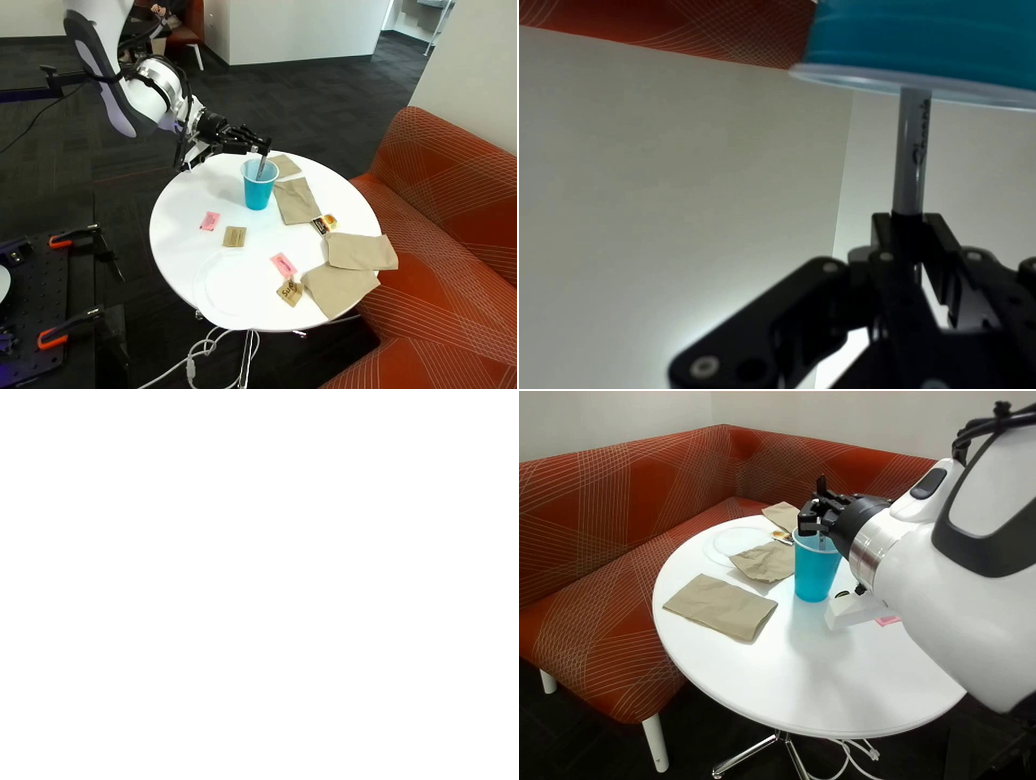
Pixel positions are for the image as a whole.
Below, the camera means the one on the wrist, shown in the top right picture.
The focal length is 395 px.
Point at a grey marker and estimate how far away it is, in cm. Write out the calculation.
Position in the image: (911, 154)
Edge pixels: (896, 151), (926, 153)
Span in pixels = √((926 − 896)² + (153 − 151)²) = 30 px
Physical span ≈ 1.1 cm
Distance from the camera = focal length × physical span ÷ span in pixels = 395 × 1.1 ÷ 30 = 14.5 cm
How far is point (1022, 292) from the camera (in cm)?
10.1
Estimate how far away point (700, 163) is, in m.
1.275
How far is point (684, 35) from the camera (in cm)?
99.3
